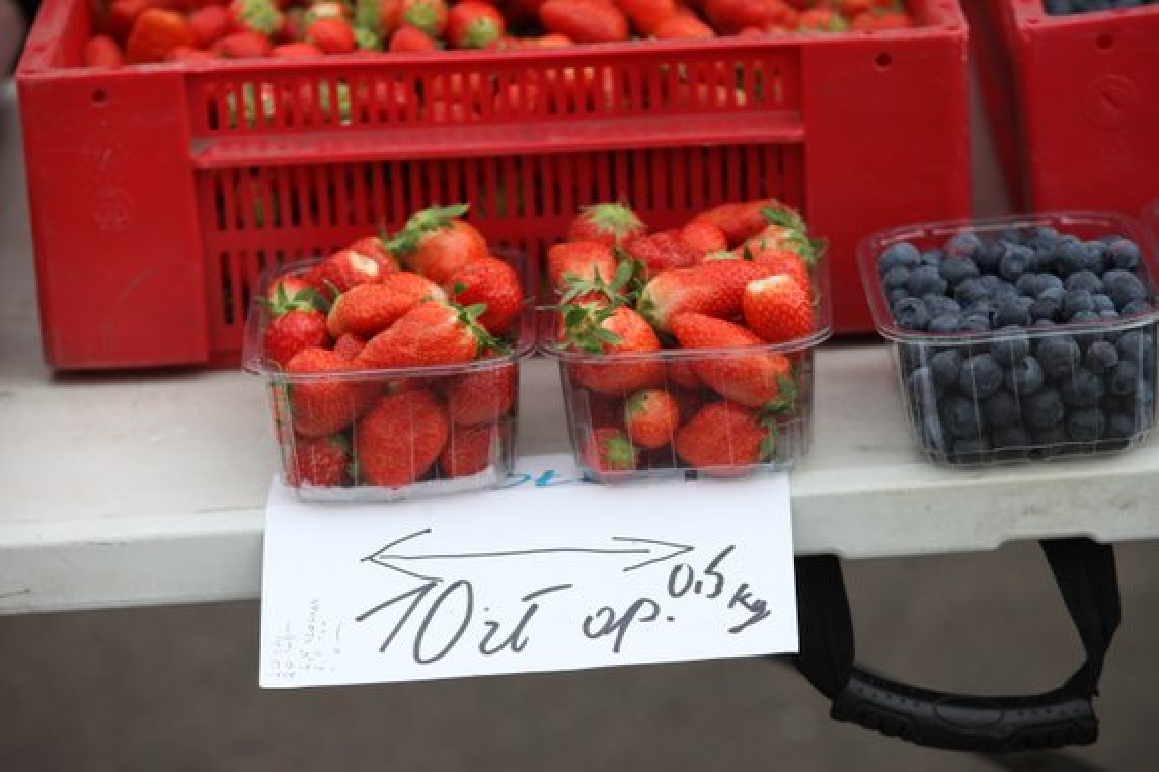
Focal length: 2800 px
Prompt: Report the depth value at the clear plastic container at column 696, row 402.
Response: 1.55 meters.

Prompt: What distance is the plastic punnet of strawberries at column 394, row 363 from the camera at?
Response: 1.53 meters.

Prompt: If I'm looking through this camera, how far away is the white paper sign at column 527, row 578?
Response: 1.54 meters.

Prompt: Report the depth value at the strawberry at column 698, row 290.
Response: 1.56 meters.

